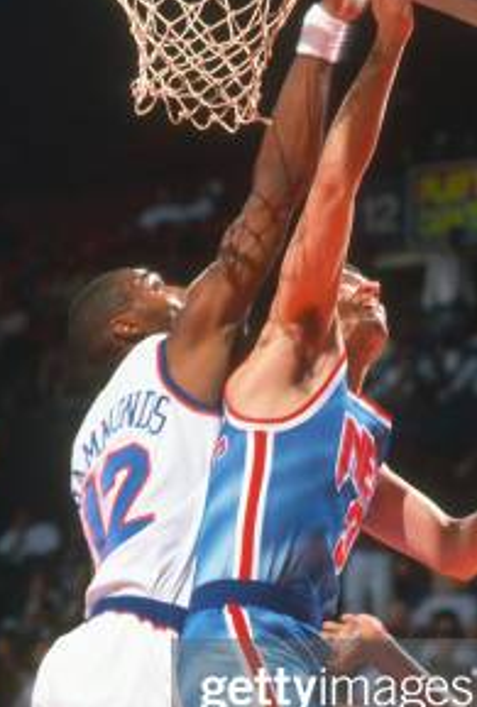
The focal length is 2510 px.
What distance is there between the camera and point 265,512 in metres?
5.05

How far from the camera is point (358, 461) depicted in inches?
207

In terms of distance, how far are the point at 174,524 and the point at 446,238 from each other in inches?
626

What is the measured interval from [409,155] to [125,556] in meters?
16.9

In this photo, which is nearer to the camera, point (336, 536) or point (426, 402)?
point (336, 536)

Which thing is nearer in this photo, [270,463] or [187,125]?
[270,463]

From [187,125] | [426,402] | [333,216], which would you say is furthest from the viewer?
[187,125]

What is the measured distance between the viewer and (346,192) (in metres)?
4.96

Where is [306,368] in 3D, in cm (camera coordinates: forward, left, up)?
(512, -14, -3)

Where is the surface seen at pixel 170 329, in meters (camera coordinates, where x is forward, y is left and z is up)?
(5.80, 0.16, 0.06)

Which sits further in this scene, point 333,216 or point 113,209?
point 113,209

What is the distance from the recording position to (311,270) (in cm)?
503

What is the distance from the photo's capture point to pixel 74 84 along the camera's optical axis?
24.7m

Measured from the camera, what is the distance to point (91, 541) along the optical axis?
217 inches

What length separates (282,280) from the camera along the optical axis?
5100mm

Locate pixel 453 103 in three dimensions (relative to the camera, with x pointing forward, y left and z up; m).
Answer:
(22.37, -1.91, 2.21)

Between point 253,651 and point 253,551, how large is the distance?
8.3 inches

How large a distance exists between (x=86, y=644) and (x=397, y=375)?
14.3m

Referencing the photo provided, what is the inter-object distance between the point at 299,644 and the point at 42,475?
51.4ft

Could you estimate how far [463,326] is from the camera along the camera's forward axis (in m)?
20.0

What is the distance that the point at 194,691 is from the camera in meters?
5.00

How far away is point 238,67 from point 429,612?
35.5 ft

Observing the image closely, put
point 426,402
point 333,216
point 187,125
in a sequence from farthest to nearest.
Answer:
point 187,125, point 426,402, point 333,216
